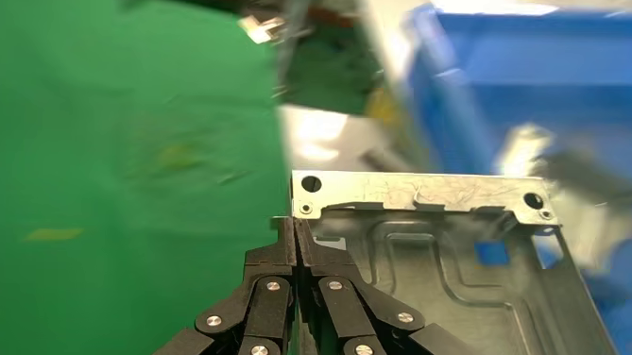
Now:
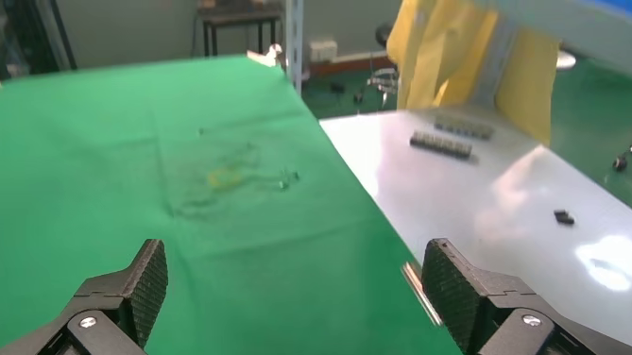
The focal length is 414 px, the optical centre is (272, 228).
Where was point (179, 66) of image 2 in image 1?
[174, 9]
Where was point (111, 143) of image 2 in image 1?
[83, 85]
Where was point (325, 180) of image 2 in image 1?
[266, 185]
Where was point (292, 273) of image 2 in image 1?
[207, 267]
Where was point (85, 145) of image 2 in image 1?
[57, 79]
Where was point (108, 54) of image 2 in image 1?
out of view
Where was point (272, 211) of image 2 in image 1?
[210, 203]
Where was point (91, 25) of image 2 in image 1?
out of view
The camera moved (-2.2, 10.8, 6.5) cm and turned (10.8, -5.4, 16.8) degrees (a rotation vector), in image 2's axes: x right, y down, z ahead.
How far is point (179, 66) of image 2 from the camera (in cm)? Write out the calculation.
Same point in image 1: (174, 9)
Lens distortion: small
Corrected for the turn = (174, 9) rotated by (-10.8, 5.4, -16.8) degrees = (177, 131)
Disparity in y = 131 - 66 = 65 px
Pixels from centre = 131 - 228 = -97 px
Depth = (focal length * move down - pixels from centre * move ahead) / disparity = (414 * 10.8 - (-97) * 6.5) / 65 = (4471.2 - (-630.5)) / 65 = 5101.7 / 65 = 78.5 cm
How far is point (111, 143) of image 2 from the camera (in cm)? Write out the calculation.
Same point in image 1: (83, 85)
Lens distortion: small
Corrected for the turn = (83, 85) rotated by (-10.8, 5.4, -16.8) degrees = (114, 221)
Disparity in y = 221 - 143 = 78 px
Pixels from centre = 221 - 228 = -7 px
Depth = (focal length * move down - pixels from centre * move ahead) / disparity = (414 * 10.8 - (-7) * 6.5) / 78 = (4471.2 - (-45.5)) / 78 = 4516.7 / 78 = 57.9 cm
